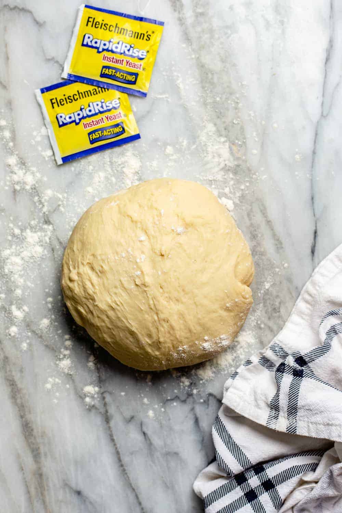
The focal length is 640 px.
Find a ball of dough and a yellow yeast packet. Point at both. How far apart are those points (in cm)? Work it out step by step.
Ball of dough: at (159, 274), depth ≈ 54.8 cm
Yellow yeast packet: at (86, 119), depth ≈ 61.5 cm
Gap across the image ≈ 16.3 cm
Depth gap = 61.5 - 54.8 = 6.7 cm
Total distance = sqrt(gap across the image^2 + depth gap^2) = sqrt(16.3^2 + 6.7^2) = 17.6 cm
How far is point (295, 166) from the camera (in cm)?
63.4
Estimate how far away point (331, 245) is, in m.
0.631
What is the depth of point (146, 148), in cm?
62.5
